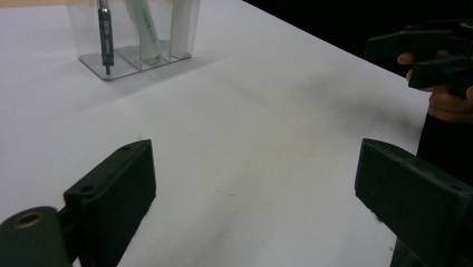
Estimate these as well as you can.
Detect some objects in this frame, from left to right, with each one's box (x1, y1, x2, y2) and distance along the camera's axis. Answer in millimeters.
clear plastic pen holder: [67, 0, 201, 80], 231 mm
dark gray pen: [97, 0, 114, 75], 209 mm
white marker: [171, 0, 193, 58], 288 mm

